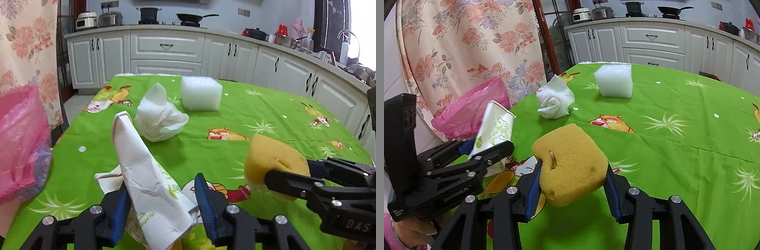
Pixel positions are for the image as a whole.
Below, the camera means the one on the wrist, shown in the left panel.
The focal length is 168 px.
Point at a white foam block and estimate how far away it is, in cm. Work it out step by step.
Position in the image: (201, 92)
Opposite edges: (180, 93), (222, 94)
Size in the image = sqrt((222 - 180)^2 + (94 - 93)^2) = 42 px
True size ≈ 7.7 cm
Depth = focal length * true size / size in the image = 168 * 7.7 / 42 = 30.8 cm
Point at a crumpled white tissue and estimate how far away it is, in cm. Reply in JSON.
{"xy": [161, 121], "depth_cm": 19.9}
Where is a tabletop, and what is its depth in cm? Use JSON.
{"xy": [287, 126], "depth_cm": 28.3}
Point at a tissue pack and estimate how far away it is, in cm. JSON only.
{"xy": [150, 191], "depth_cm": 9.1}
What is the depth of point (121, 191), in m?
0.095
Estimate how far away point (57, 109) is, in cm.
58.5
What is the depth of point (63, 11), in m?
1.372
